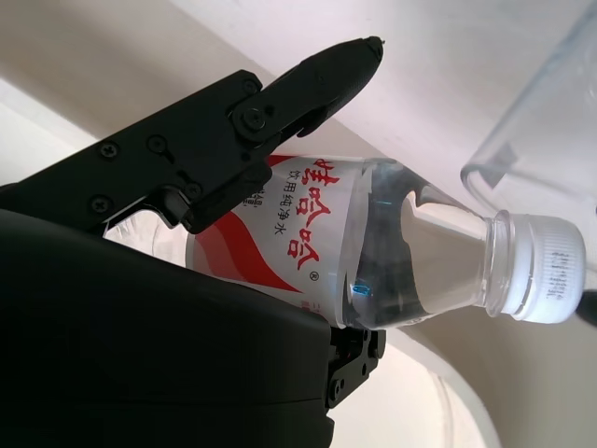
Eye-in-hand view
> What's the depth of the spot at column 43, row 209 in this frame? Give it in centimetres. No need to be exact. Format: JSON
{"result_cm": 6}
